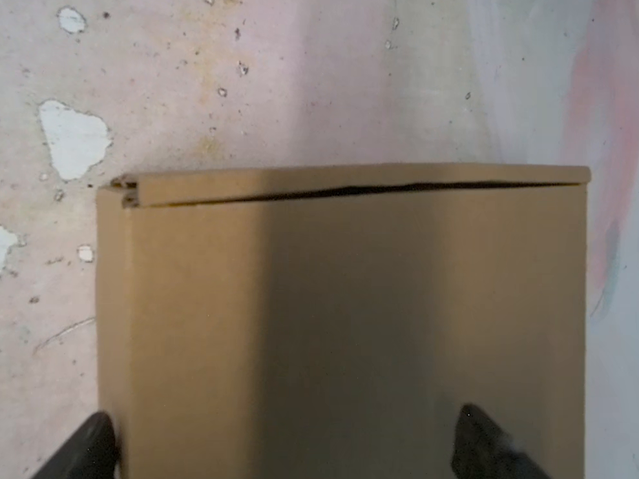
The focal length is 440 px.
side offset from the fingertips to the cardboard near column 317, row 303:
Right by 10 millimeters
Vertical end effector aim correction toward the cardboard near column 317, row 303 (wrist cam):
Up
